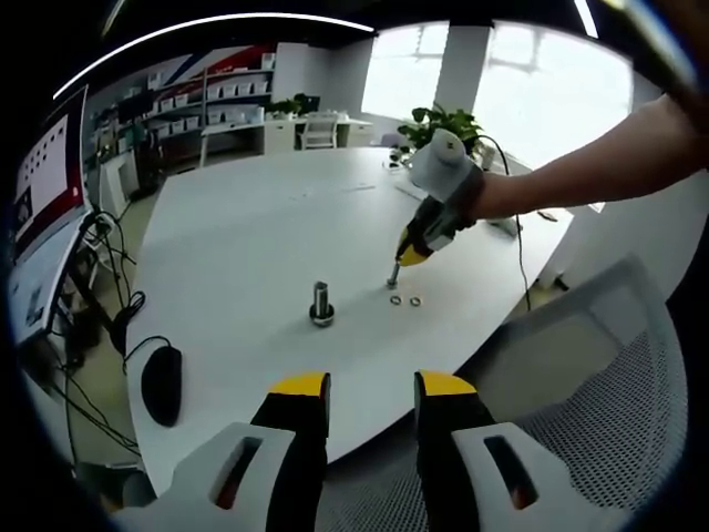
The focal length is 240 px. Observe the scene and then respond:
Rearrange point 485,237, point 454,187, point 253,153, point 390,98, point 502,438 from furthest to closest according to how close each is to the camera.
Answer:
1. point 253,153
2. point 390,98
3. point 485,237
4. point 454,187
5. point 502,438

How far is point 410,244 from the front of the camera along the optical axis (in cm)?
34.4

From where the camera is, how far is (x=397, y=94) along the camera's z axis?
3286mm

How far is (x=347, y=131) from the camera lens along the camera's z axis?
310.7 centimetres

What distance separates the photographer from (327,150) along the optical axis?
115.6cm

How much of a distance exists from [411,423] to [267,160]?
1.107 metres

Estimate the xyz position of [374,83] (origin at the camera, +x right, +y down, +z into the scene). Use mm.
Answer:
(155, -3605, 3535)

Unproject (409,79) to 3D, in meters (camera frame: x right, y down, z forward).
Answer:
(0.711, -3.176, 2.945)

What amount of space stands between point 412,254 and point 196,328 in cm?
34.4

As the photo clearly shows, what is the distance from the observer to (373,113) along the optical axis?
3.856m

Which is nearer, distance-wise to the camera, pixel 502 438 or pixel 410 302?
pixel 502 438

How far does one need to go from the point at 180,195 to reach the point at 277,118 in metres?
3.190

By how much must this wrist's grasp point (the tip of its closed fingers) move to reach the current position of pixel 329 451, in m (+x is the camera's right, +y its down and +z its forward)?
(-0.038, 0.146, 0.068)

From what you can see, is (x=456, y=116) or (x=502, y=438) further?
(x=456, y=116)

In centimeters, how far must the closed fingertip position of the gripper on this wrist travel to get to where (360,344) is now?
19.4

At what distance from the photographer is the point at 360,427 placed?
22.1 centimetres

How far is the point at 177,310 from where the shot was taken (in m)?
0.286

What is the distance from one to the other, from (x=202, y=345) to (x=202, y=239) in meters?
0.282

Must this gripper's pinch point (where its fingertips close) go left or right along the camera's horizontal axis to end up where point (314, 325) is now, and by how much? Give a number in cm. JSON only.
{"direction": "left", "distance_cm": 7.3}

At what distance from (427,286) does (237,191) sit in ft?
2.072

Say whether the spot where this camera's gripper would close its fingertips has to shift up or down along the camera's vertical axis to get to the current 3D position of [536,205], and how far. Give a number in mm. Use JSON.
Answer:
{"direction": "up", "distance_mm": 130}

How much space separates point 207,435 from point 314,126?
3.435 metres

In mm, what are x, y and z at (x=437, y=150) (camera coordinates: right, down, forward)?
(74, -124, 216)

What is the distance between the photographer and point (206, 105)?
332.1 cm

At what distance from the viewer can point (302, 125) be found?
2.805 meters

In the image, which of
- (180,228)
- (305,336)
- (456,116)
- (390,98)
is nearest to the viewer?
(305,336)

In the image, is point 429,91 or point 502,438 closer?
point 502,438
